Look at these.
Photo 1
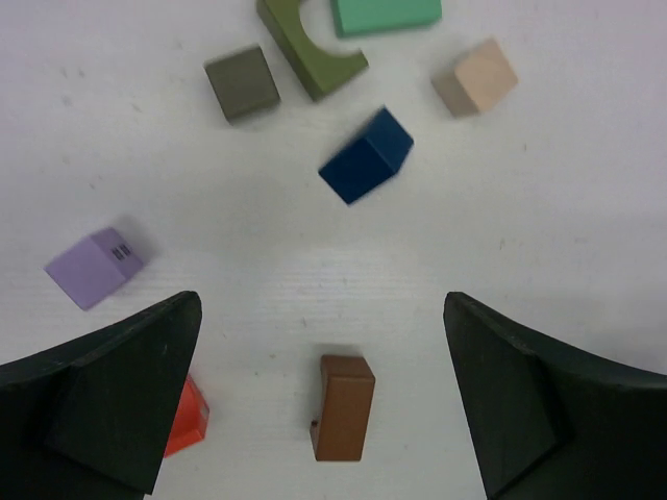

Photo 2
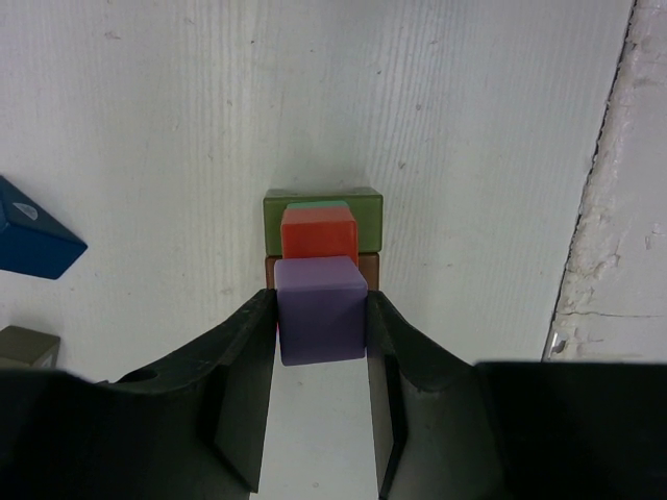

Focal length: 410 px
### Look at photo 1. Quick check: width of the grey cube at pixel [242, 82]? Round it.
0.03 metres

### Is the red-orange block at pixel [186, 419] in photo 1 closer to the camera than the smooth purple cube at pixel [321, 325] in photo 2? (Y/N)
N

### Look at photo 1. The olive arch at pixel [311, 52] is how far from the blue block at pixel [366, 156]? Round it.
0.06 metres

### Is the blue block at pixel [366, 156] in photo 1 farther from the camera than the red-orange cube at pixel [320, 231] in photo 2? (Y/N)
Y

